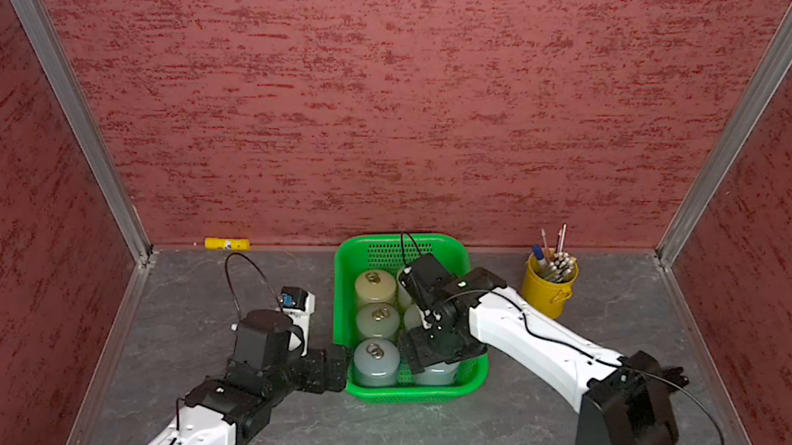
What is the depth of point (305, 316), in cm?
77.3
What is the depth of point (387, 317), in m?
1.000
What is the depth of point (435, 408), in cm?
98.8
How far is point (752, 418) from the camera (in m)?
0.999
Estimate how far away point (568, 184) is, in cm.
113.3
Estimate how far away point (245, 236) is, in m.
1.255
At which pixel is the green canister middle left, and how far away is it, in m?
(376, 320), 0.997 m
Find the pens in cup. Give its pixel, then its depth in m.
(557, 266), 0.976 m
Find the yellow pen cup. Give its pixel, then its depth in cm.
(552, 296), 105.1 cm
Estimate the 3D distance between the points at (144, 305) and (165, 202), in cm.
22.5
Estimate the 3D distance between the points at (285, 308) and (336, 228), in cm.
51.1
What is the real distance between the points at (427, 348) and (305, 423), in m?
0.274
